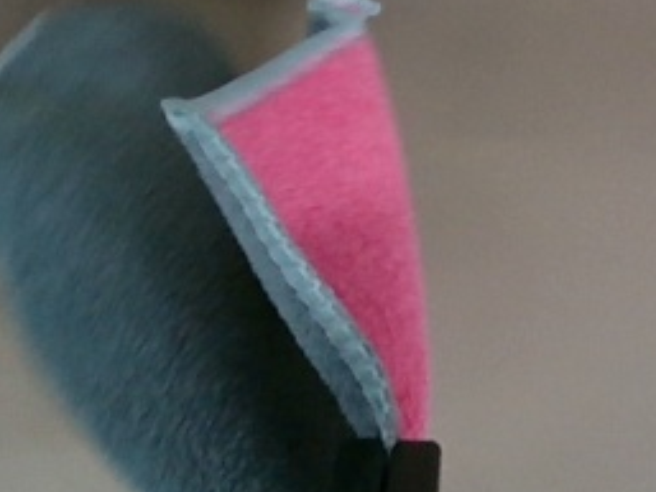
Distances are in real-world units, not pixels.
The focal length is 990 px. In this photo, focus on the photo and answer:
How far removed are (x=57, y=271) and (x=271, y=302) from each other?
50mm

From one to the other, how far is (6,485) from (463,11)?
350mm

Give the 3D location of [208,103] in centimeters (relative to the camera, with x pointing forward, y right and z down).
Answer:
(16.7, -2.0, -2.4)

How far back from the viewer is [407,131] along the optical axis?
1.556 feet

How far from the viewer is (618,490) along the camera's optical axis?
66.6 cm

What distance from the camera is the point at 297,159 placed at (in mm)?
172

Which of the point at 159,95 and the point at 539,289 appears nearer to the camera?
the point at 159,95

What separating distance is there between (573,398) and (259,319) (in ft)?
1.503

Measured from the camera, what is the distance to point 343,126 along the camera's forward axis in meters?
0.183

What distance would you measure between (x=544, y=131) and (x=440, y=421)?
19.8 cm

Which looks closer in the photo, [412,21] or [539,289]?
[412,21]

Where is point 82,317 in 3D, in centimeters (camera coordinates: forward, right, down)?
(19.8, -4.6, 1.3)

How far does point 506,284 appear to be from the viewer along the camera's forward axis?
1.781ft

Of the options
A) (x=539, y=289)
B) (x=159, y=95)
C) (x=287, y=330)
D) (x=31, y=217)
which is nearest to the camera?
(x=287, y=330)

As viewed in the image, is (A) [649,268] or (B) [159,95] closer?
(B) [159,95]

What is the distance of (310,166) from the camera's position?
0.174m

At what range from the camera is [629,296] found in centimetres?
56.4

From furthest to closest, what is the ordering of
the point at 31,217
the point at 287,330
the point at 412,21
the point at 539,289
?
the point at 539,289 > the point at 412,21 > the point at 31,217 > the point at 287,330

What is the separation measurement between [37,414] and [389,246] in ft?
1.324

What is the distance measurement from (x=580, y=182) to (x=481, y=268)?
0.071 metres

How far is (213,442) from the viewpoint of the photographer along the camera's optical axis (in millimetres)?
176

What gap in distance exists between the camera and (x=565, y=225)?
1.722ft

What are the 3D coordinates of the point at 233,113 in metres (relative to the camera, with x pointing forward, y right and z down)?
(0.168, -0.016, -0.023)
